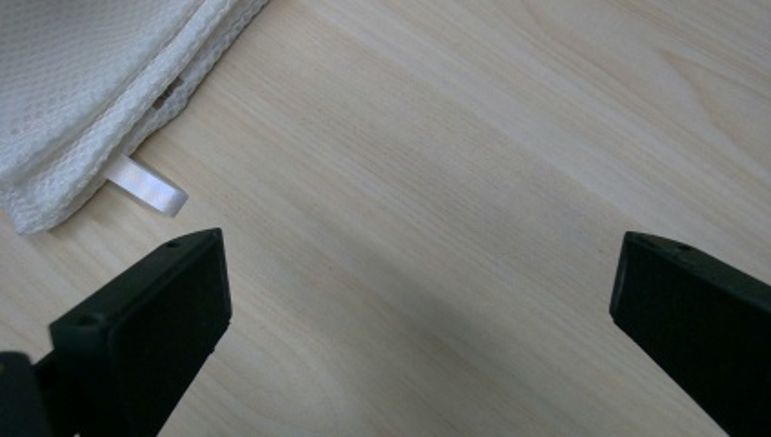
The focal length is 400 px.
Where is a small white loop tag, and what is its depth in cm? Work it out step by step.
Pixel: (146, 186)
Edge pixels: (110, 164), (181, 207)
Span in the image = √((181 − 110)² + (207 − 164)²) = 83 px
Physical span ≈ 3.5 cm
Depth = focal length × physical span ÷ span in the image = 400 × 3.5 ÷ 83 = 16.9 cm
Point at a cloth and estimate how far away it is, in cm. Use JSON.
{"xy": [95, 55], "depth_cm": 15.9}
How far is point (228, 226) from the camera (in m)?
0.156
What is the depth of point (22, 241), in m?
0.159
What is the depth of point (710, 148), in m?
0.154
